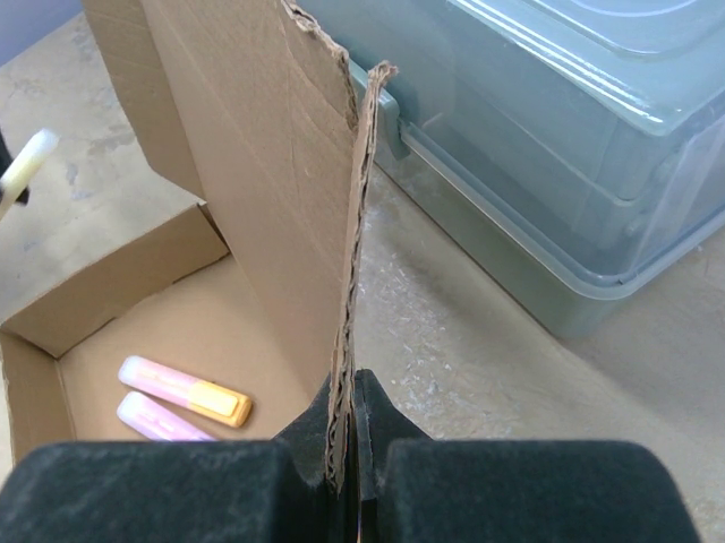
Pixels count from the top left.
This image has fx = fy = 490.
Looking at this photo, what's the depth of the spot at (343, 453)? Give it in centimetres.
7.9
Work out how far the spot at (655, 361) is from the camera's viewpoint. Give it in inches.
13.1
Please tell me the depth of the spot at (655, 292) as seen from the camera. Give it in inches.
14.1
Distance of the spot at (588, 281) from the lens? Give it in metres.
0.251
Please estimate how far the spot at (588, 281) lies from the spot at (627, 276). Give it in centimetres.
1.8
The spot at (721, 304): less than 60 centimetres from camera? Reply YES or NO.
YES
